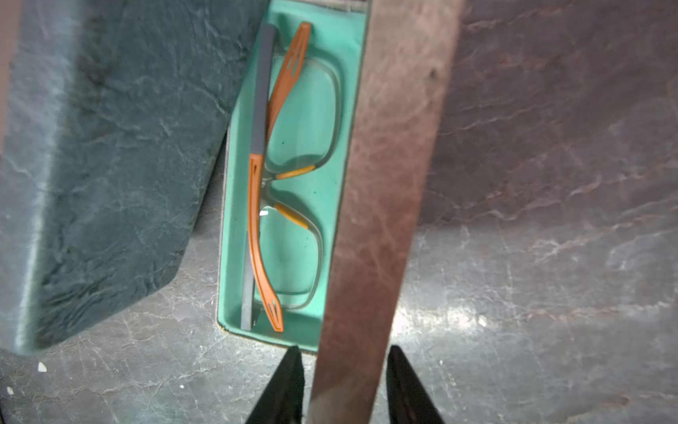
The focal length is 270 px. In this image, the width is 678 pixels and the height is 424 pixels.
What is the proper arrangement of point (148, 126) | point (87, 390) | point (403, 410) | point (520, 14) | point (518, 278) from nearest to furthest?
point (403, 410)
point (148, 126)
point (520, 14)
point (518, 278)
point (87, 390)

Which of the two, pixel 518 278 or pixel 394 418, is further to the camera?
pixel 518 278

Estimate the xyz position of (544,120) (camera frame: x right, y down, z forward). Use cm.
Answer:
(9.5, -3.9, 12.0)

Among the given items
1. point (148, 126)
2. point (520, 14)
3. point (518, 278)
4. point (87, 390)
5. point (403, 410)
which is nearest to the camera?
point (403, 410)

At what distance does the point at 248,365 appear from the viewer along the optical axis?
0.582ft

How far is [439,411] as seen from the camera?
15.7 cm

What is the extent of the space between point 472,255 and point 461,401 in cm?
8.3

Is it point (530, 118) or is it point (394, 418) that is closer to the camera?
point (394, 418)

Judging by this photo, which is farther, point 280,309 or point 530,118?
point 280,309

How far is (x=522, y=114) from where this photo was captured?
122mm

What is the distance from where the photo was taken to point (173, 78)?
0.094m

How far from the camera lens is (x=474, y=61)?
0.121 metres

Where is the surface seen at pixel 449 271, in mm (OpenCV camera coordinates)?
(59, 30, 141)

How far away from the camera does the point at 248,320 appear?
151 millimetres

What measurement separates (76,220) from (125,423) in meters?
0.213

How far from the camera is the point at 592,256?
0.415 feet

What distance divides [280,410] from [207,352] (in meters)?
0.141

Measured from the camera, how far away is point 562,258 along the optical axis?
0.424ft

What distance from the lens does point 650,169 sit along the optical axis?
0.380ft

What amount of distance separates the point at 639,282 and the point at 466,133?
4.17 inches

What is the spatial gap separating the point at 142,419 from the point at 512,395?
258 millimetres

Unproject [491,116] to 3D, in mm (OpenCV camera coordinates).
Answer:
(72, -42, 124)

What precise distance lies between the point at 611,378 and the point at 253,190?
0.204 m
